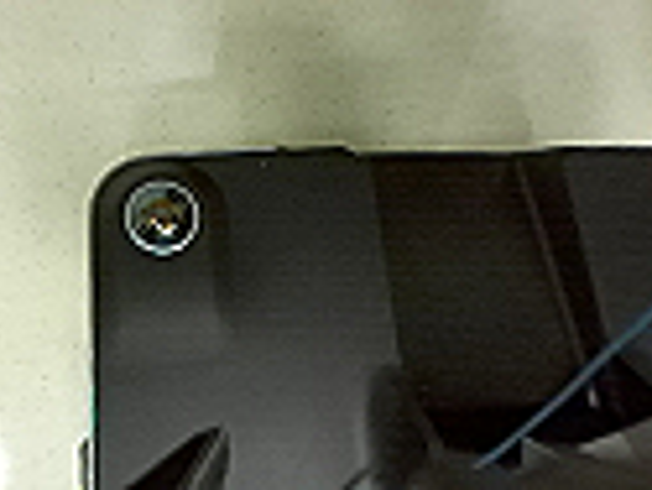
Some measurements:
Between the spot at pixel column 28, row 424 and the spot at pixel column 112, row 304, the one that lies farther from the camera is the spot at pixel column 28, row 424.
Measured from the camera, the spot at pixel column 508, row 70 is eighty-one centimetres away.
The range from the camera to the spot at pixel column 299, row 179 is thirty-eight centimetres.
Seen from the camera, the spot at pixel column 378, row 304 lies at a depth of thirty-seven centimetres.
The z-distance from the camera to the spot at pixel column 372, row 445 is thirty-four centimetres.
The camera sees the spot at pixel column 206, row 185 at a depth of thirty-six centimetres.
